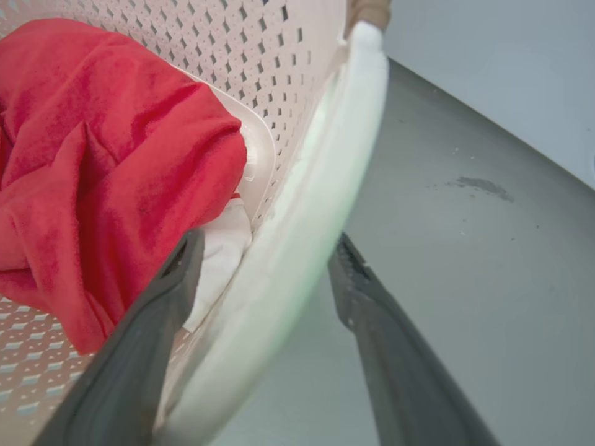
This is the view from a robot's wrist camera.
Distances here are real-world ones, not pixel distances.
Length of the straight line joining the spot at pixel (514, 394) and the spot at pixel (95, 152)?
0.433 meters
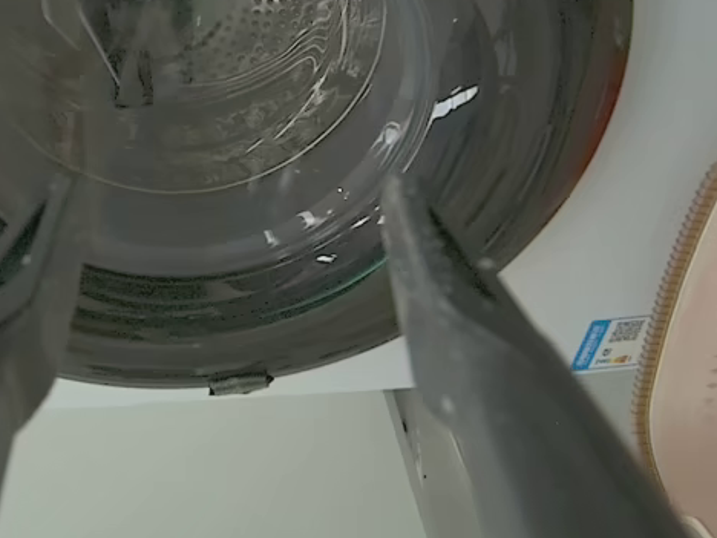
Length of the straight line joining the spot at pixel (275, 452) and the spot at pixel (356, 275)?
1.092 meters
